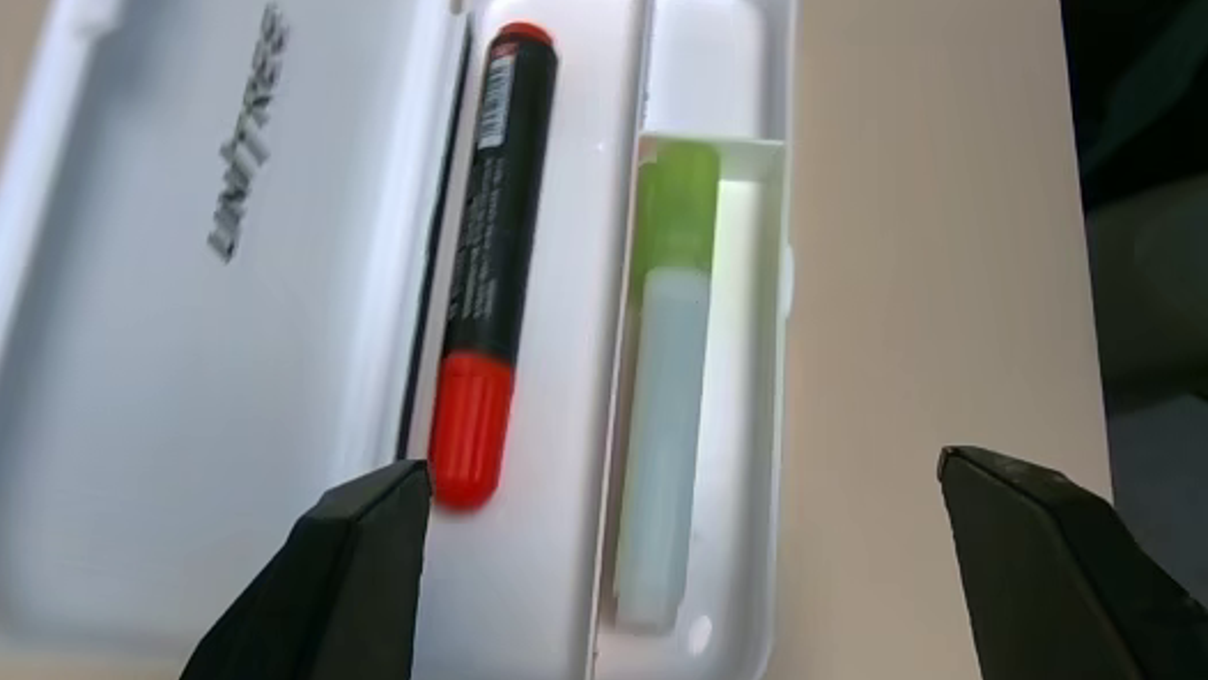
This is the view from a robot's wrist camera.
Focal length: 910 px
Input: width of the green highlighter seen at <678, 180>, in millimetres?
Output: ~16 mm.
